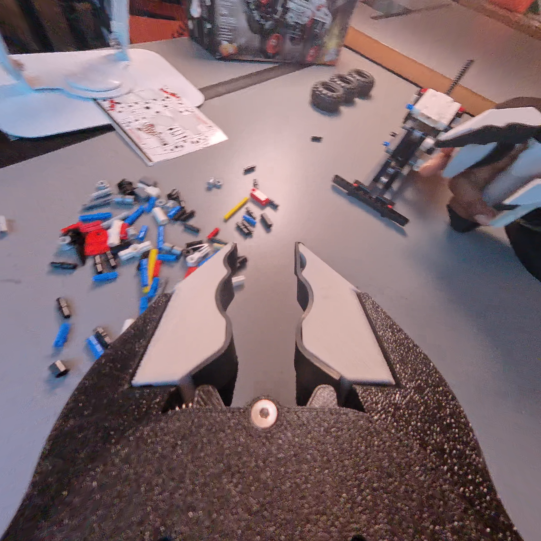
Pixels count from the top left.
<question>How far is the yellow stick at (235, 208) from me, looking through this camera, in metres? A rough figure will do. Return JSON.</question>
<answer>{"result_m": 0.23}</answer>
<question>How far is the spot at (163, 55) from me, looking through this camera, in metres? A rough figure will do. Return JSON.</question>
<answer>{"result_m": 0.37}</answer>
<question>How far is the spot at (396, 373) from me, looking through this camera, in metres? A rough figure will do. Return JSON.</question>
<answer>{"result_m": 0.07}</answer>
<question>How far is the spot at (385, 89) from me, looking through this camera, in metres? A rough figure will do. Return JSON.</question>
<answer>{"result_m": 0.47}</answer>
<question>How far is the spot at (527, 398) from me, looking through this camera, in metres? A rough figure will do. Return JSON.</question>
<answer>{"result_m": 0.20}</answer>
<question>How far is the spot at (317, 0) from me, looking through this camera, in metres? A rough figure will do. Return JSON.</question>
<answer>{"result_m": 0.38}</answer>
